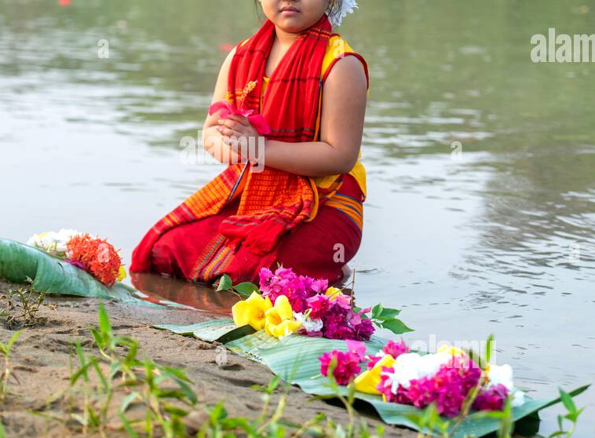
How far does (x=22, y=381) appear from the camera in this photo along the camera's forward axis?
3.01 m

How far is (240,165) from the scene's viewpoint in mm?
4804

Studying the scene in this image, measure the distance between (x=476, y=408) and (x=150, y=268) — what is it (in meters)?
2.06

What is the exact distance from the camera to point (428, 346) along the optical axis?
14.0 ft

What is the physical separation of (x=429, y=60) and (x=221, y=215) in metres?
5.57

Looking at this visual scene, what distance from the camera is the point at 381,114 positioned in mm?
8091

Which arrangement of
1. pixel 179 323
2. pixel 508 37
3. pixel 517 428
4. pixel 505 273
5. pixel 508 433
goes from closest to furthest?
pixel 508 433
pixel 517 428
pixel 179 323
pixel 505 273
pixel 508 37

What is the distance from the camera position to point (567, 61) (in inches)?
403

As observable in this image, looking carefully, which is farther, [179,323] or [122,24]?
[122,24]

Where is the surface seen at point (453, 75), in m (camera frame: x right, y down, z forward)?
(1.21, -1.12, 9.43)

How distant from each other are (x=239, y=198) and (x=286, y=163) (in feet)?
1.06

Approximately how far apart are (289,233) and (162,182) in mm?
1899

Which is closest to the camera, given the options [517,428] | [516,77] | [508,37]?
[517,428]

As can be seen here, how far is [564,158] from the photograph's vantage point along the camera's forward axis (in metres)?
6.96

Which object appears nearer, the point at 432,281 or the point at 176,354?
the point at 176,354

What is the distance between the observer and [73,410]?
111 inches

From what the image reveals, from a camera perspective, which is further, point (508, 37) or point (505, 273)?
point (508, 37)

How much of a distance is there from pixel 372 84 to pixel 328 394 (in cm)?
603

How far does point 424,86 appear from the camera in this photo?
9.02 m

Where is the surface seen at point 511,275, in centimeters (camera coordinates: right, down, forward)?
(88, 24, 506)

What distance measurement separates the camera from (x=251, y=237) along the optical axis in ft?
15.2

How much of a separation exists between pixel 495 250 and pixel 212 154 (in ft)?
4.76

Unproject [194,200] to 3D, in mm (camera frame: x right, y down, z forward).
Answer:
(-425, -76, 4940)
